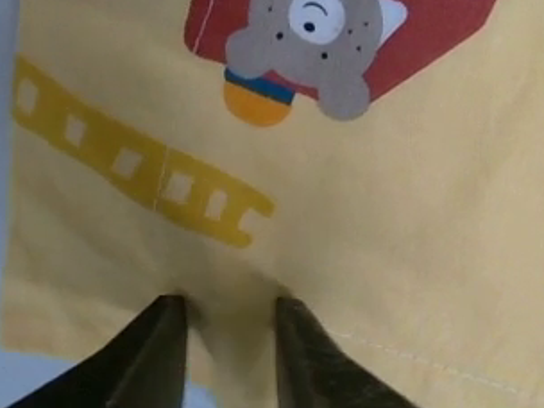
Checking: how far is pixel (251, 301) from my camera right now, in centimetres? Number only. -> 14.8
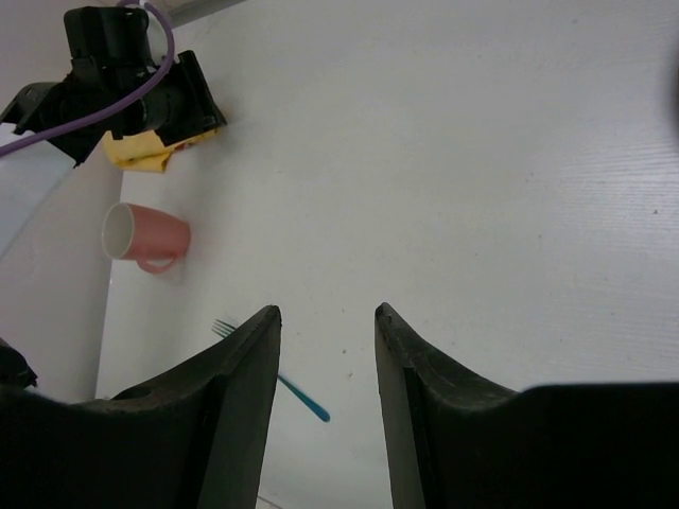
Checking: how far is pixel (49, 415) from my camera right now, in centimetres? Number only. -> 3.7
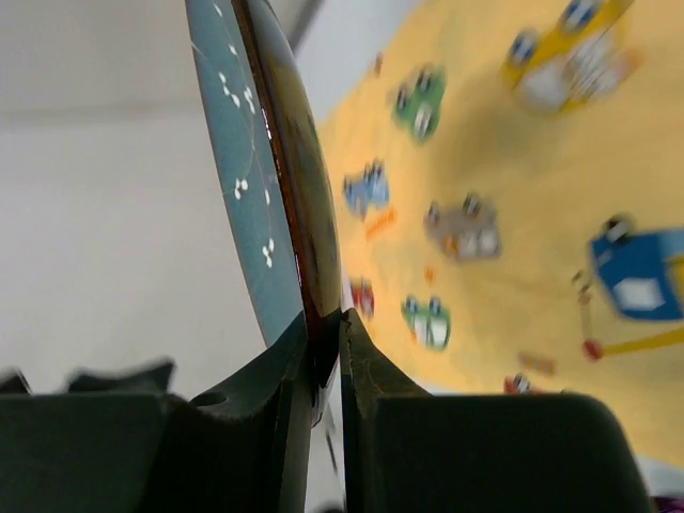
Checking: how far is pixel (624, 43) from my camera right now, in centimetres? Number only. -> 22.2
